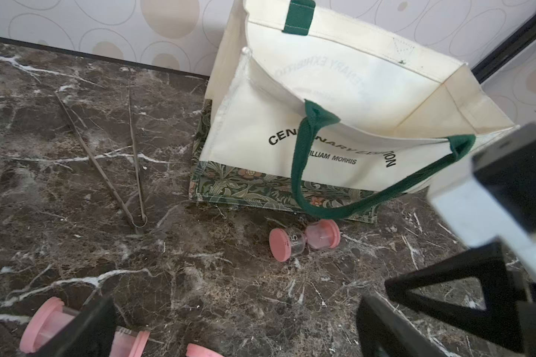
**How far forward is the stray hourglass near column 304, row 239, measured from the fingertips along where the gripper points? Use cm. Tell me briefly.**
The stray hourglass near column 304, row 239: 21.3 centimetres.

**Looking at the gripper, is the stray hourglass near column 304, row 239 off to its left or its right? Answer in a sentence.**
I'd say right.

